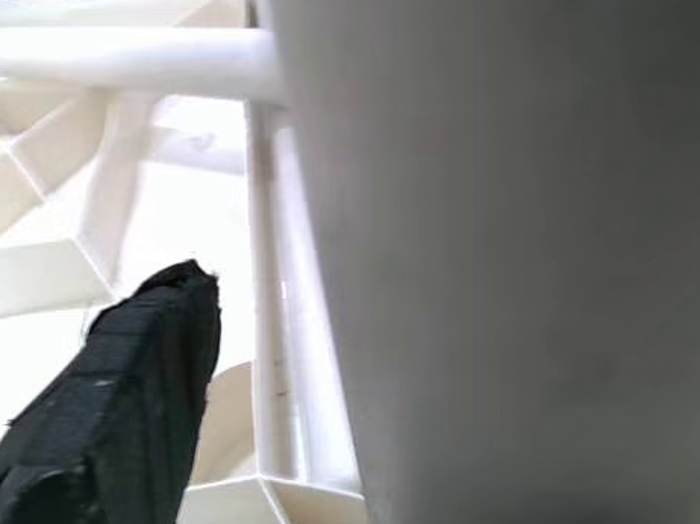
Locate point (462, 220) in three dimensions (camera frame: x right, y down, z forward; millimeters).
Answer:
(8, -3, 45)

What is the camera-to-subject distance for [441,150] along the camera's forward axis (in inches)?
1.61

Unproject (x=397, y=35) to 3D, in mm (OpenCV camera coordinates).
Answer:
(3, -14, 36)

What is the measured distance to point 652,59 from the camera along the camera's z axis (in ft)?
0.123

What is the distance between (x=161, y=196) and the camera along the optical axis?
0.892ft

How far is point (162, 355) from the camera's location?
0.254ft

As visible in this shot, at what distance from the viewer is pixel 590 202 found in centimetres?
4.3

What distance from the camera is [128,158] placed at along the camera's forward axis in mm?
288

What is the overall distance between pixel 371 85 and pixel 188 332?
5.8 centimetres

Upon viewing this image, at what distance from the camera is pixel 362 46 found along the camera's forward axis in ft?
0.123

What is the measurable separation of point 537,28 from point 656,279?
22mm

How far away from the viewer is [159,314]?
0.267 ft

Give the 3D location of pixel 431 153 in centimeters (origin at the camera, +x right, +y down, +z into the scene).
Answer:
(0.5, -0.7, 4.1)

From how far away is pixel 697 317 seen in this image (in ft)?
0.162

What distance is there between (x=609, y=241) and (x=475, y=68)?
16 mm
